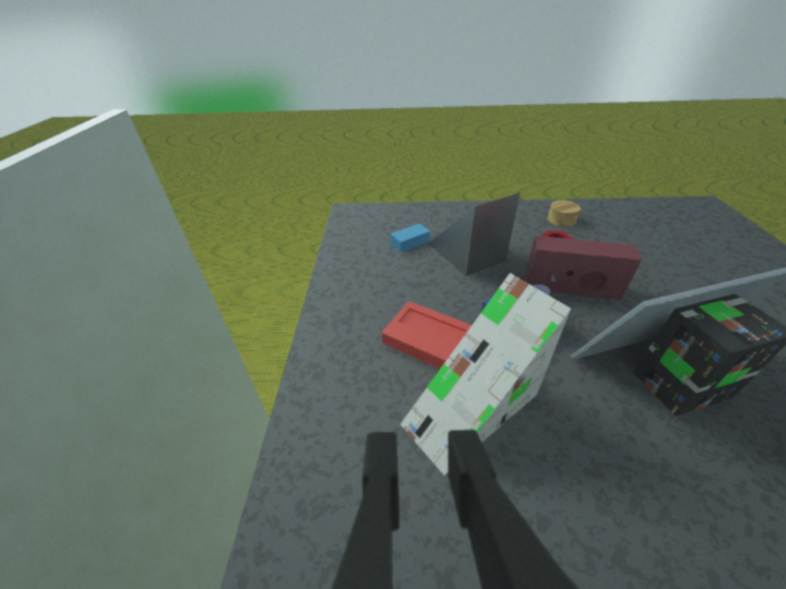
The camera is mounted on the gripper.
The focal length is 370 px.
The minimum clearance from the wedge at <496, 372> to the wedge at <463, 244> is 13.7 cm.
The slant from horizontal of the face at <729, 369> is 90 deg.
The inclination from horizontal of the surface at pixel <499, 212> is 90 deg.
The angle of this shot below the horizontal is 41 deg.
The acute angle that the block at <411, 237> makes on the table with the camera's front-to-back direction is 59 deg.
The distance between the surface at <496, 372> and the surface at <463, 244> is 21.3 cm.
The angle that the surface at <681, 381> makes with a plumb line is 0 deg.
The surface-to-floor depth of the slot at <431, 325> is 0.3 cm.
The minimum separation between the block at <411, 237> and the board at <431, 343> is 12.4 cm.
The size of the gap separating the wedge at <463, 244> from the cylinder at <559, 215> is 12.9 cm.
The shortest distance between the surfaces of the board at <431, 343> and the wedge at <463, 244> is 9.6 cm.
